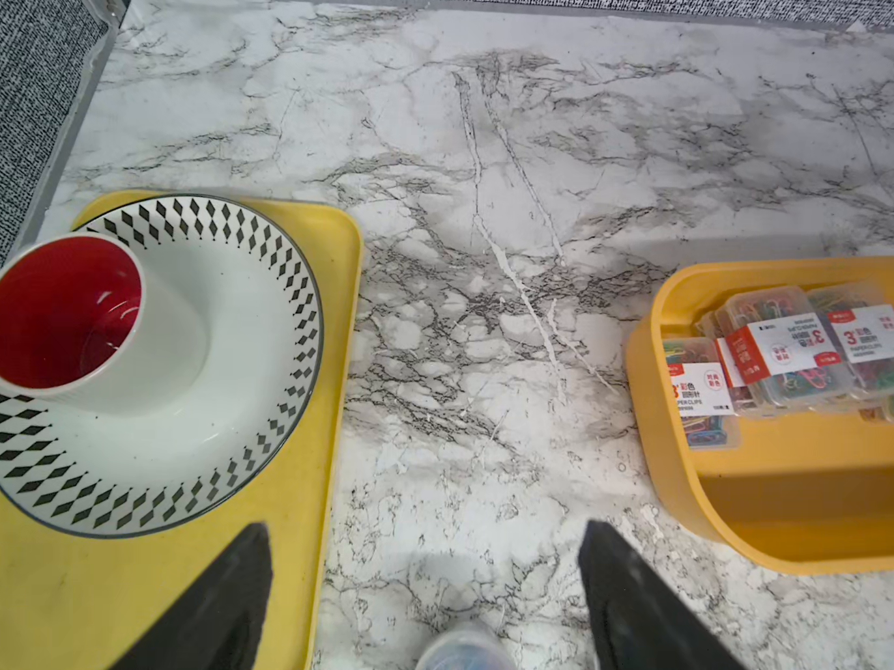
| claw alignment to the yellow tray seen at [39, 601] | 0.216 meters to the left, 0.168 meters down. |
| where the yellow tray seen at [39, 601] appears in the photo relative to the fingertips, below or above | Below. |
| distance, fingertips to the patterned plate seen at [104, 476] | 0.252 meters. |
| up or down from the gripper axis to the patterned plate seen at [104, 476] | Down. |
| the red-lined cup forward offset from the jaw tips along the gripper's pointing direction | 0.168 meters. |
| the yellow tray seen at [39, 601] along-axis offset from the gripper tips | 0.085 meters. |
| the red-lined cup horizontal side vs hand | Left. |
